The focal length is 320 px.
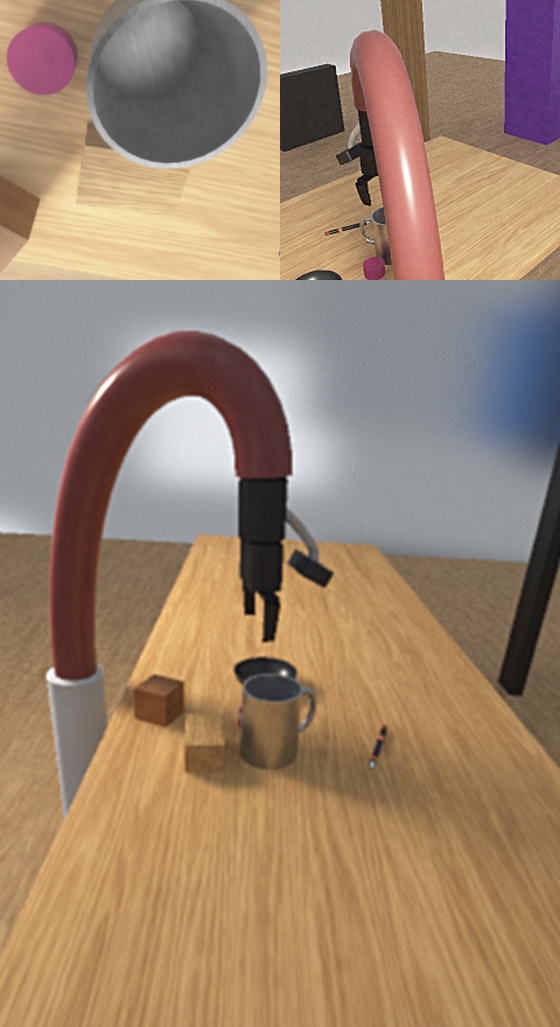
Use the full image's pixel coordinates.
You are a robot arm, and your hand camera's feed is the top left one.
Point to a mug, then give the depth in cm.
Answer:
(173, 74), 25.0 cm

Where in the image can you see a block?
[126,181]

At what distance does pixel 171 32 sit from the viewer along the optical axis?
0.776 feet

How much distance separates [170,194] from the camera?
0.821ft

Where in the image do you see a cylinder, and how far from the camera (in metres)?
[42,58], 0.212 metres

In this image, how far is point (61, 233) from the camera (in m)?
0.311

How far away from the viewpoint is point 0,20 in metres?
0.223

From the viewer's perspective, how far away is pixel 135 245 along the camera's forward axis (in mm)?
326

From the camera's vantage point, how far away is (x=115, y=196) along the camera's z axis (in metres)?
0.246

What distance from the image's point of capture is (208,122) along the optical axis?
18.9cm

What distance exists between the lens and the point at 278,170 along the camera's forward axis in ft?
0.994
